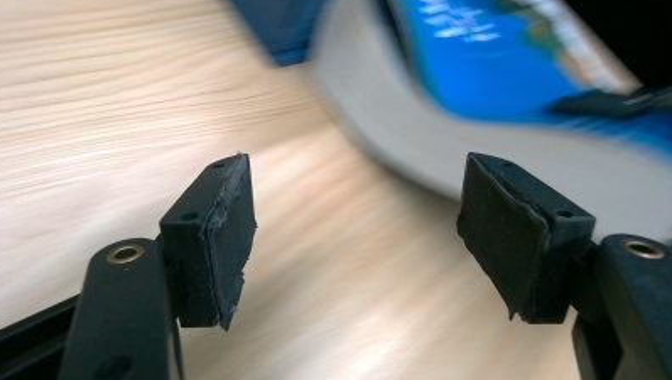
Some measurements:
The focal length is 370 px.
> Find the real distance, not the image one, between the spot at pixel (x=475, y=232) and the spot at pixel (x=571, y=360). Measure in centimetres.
14.5 cm
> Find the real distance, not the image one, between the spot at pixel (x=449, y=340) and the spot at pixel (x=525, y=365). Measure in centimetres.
4.6 cm
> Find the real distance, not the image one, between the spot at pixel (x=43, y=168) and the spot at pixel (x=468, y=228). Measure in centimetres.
14.0 cm
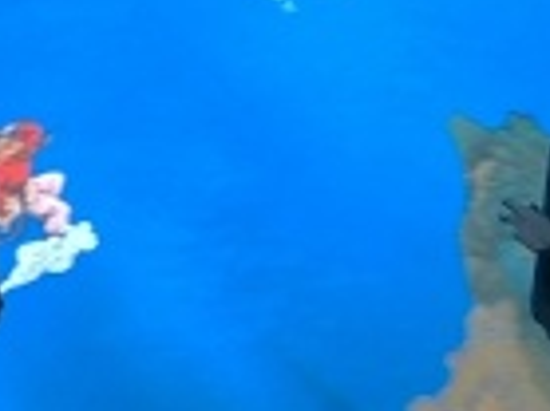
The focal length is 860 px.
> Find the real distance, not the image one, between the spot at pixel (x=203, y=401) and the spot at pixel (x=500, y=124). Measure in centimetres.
7.2 cm
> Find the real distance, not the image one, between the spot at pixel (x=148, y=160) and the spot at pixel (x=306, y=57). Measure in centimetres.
3.7 cm
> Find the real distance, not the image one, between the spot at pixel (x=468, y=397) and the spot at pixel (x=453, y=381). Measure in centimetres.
0.3 cm
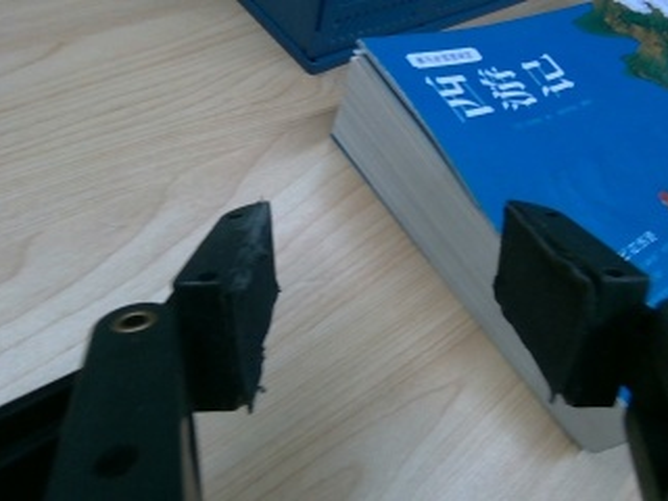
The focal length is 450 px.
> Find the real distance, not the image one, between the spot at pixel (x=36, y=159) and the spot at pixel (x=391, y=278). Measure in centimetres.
14.8 cm
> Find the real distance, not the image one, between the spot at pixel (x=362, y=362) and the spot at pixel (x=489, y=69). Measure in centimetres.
14.4 cm
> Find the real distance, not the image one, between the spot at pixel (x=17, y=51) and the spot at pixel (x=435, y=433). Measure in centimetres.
24.0 cm
